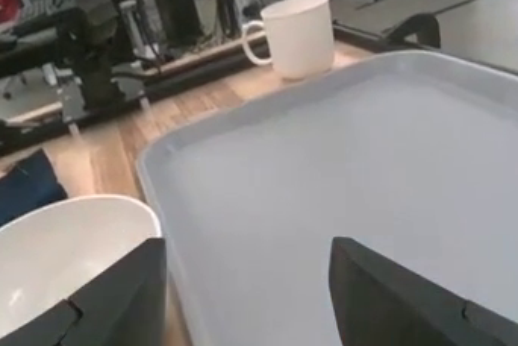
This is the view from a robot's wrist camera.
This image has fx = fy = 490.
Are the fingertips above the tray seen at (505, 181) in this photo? No.
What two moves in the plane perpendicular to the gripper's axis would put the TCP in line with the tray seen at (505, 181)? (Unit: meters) Move 0.213 m right and 0.078 m down.
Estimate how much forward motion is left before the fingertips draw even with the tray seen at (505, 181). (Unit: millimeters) Roughly 241 mm.
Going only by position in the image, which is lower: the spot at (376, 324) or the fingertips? In the image, the spot at (376, 324) appears lower than the fingertips.
